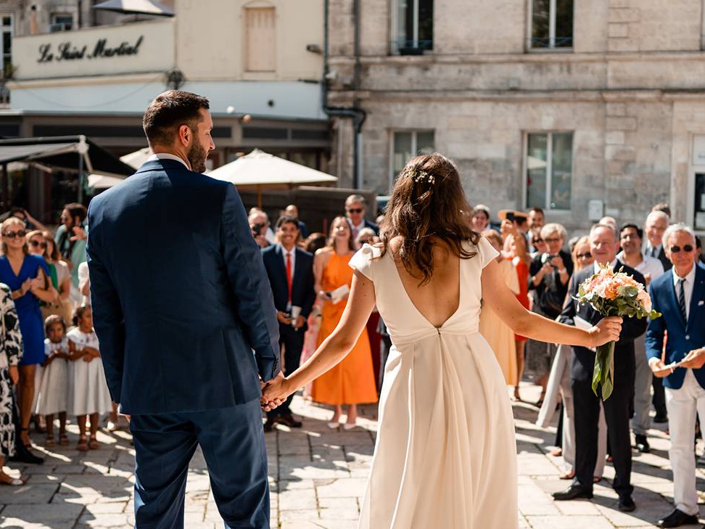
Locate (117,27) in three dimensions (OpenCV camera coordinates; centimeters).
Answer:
(-610, -615, 2769)

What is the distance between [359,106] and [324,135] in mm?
1141

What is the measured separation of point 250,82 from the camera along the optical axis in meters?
26.3

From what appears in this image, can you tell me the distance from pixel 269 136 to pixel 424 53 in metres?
4.02

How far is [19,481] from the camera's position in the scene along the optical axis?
8.57 meters

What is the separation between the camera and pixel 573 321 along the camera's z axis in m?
8.15

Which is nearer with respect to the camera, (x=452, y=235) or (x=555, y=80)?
(x=452, y=235)

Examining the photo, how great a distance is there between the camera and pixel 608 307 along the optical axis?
220 inches

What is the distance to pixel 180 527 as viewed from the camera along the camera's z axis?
457cm

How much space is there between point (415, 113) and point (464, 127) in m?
1.21

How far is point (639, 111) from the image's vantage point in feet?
73.6

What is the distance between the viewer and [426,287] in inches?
178

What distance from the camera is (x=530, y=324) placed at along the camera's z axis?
477cm

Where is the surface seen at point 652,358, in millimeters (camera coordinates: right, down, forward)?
(2137, 667, 7518)

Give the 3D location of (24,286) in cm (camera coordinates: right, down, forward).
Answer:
(-282, 19, 923)

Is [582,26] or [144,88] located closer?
[582,26]

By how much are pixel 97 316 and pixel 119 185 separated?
1.85 feet

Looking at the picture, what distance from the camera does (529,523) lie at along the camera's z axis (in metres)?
7.43

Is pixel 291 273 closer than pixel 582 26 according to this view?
Yes

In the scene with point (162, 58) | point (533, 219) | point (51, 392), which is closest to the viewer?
point (51, 392)

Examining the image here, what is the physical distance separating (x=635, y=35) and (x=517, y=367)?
12.8 metres

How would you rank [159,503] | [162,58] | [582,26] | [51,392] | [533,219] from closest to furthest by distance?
[159,503], [51,392], [533,219], [582,26], [162,58]

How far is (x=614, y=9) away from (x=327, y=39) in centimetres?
674
